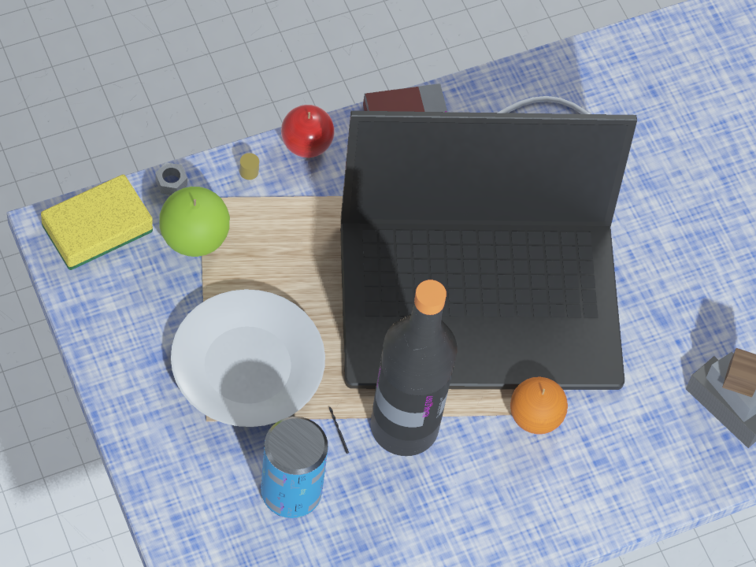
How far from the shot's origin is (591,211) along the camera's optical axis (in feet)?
8.697

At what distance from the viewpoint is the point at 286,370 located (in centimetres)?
256.3

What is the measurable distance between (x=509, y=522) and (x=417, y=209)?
0.379 meters

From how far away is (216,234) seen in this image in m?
2.583

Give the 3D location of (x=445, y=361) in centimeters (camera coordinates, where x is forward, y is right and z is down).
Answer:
(236.4, 6.9, 7.9)

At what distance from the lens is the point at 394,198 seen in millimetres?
2616

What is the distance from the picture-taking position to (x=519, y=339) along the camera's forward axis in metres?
2.595

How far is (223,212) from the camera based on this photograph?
2.590 metres

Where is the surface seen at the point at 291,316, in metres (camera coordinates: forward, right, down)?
(2.581, -0.096, 0.036)

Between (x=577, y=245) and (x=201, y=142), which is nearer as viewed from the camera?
(x=577, y=245)

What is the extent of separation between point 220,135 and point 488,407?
3.411ft

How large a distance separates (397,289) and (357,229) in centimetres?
8.8

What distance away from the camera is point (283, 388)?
100.45 inches

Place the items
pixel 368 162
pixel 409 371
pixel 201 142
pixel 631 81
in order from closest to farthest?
pixel 409 371 < pixel 368 162 < pixel 631 81 < pixel 201 142

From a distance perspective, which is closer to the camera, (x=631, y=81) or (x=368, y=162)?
(x=368, y=162)

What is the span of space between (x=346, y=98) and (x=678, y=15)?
79.4 cm

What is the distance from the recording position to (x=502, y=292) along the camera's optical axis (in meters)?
2.621
